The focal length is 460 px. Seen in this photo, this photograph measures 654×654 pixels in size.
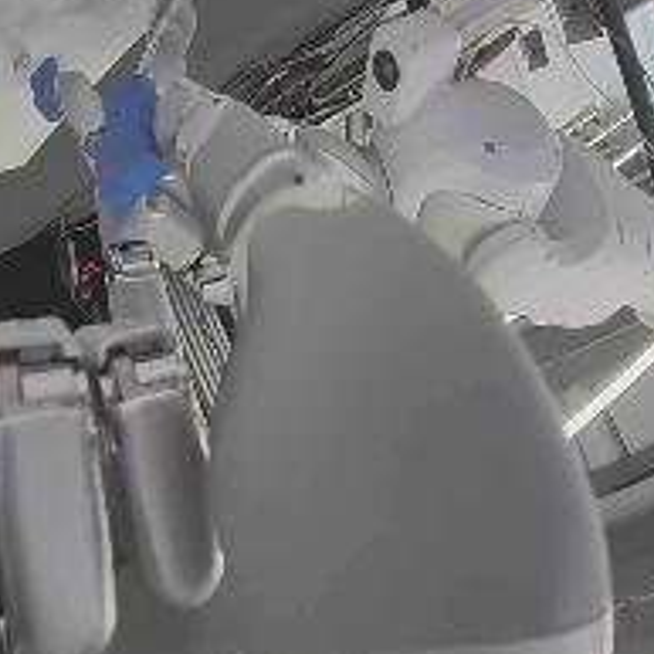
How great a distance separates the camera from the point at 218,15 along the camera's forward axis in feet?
0.965

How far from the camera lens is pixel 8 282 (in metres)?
0.804

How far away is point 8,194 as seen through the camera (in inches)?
14.12

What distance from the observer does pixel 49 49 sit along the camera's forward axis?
18.8 centimetres

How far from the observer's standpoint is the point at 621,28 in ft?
1.326

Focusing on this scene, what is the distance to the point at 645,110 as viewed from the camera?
0.414m
